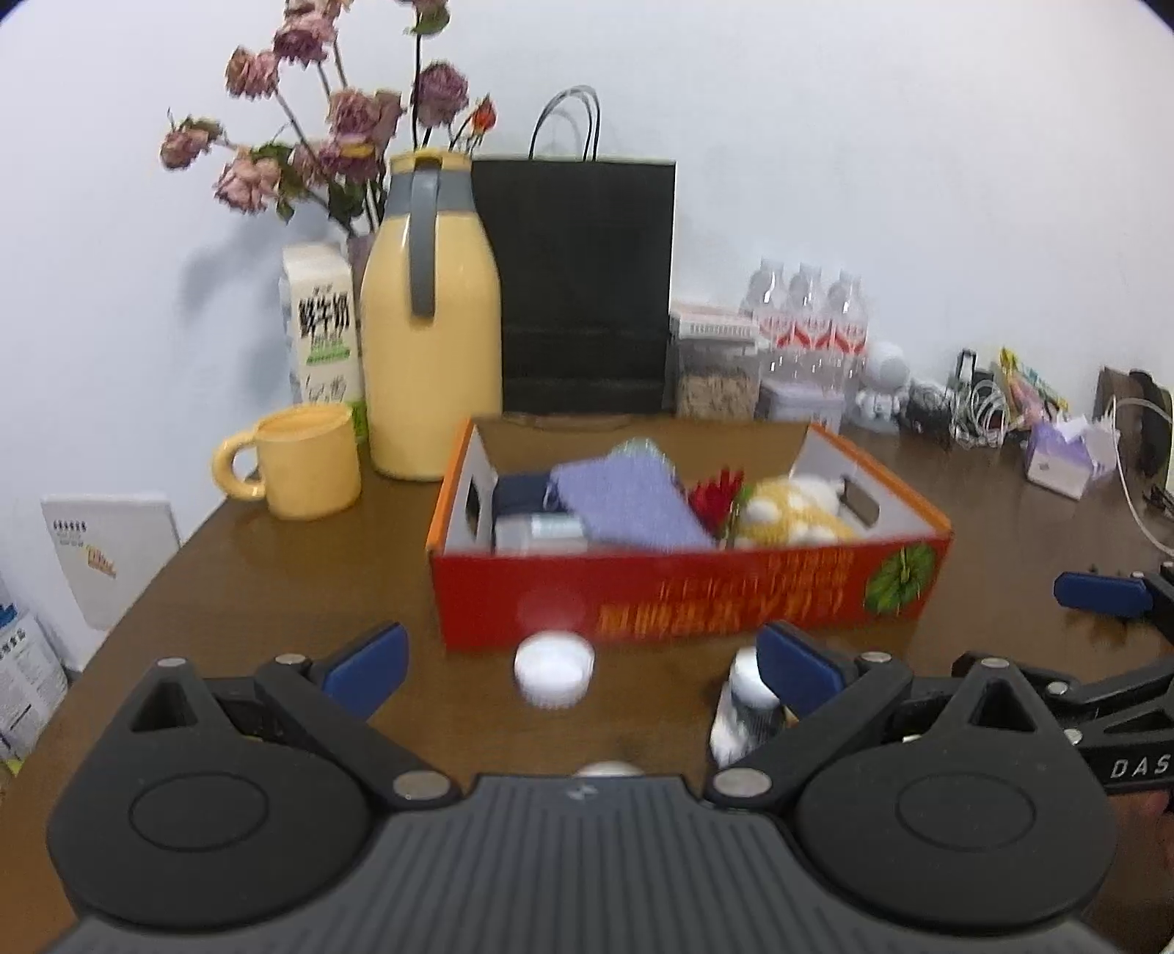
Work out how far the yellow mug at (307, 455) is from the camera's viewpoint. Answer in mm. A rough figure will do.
416 mm
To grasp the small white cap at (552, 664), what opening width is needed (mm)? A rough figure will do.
40 mm
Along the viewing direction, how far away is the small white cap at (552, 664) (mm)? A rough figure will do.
274 mm
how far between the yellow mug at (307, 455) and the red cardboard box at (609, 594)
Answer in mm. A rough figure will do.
288 mm
